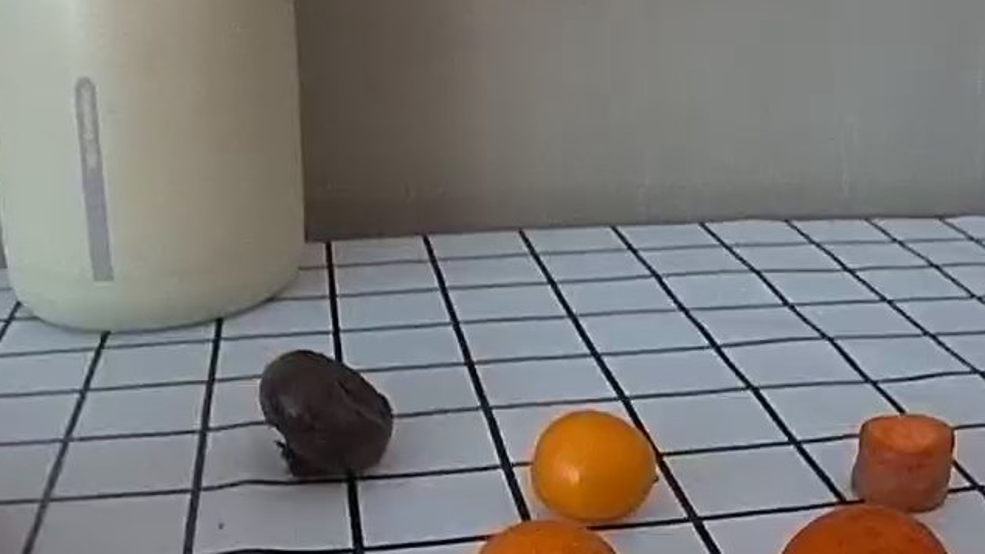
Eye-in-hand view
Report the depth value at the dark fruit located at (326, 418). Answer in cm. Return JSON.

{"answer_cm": 33.5}

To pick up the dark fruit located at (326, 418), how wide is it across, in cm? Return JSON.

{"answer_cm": 3.3}

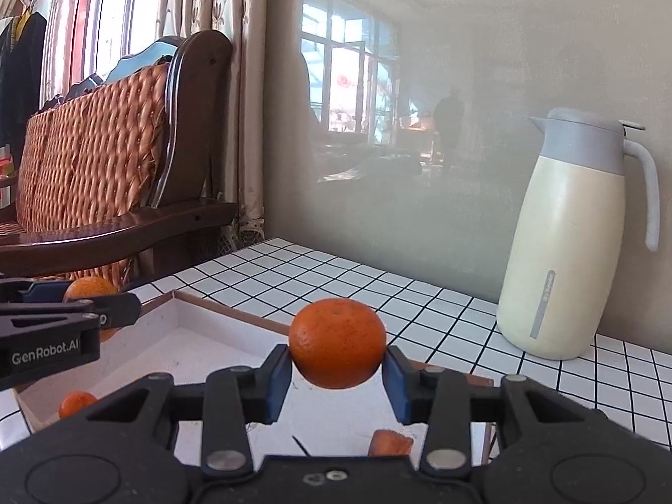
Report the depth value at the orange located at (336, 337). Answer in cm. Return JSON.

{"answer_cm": 13.4}

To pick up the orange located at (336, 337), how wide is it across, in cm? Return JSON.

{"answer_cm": 3.6}

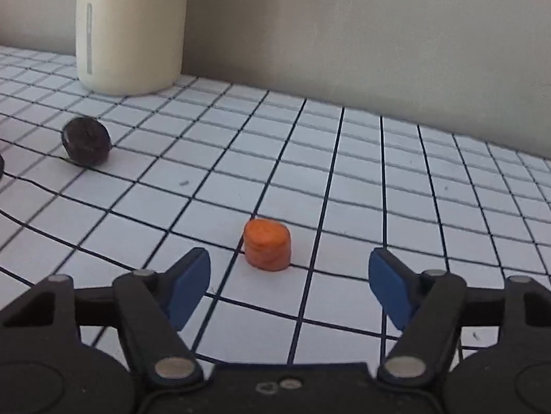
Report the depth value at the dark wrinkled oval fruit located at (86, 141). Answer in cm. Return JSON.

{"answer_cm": 27.7}

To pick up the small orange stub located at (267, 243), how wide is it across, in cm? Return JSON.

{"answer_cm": 2.7}

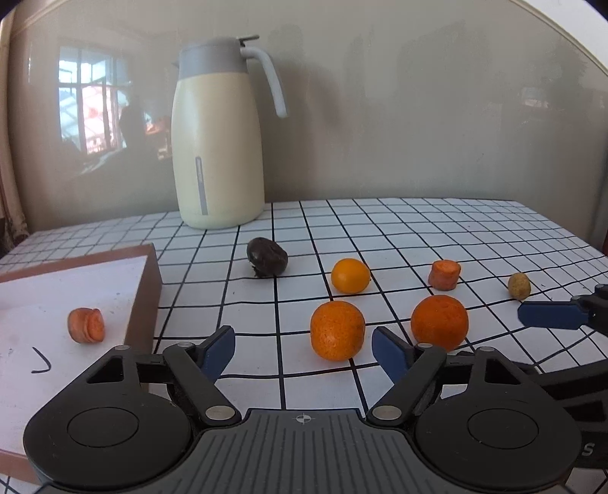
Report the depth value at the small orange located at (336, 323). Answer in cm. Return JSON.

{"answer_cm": 16.8}

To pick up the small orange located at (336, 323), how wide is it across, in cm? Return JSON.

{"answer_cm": 3.4}

